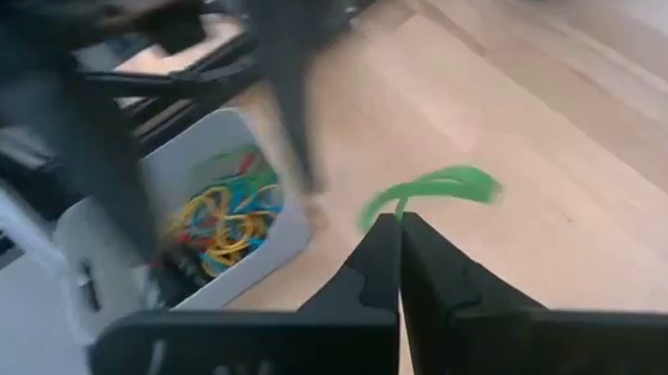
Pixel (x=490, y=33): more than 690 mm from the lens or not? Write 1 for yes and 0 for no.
0
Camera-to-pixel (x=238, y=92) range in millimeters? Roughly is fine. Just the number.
488
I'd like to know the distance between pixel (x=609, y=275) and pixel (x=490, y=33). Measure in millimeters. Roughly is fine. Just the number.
282
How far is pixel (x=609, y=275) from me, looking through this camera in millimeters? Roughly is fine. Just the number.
295
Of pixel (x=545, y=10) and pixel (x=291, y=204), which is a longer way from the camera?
pixel (x=545, y=10)
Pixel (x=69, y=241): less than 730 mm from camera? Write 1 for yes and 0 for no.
1
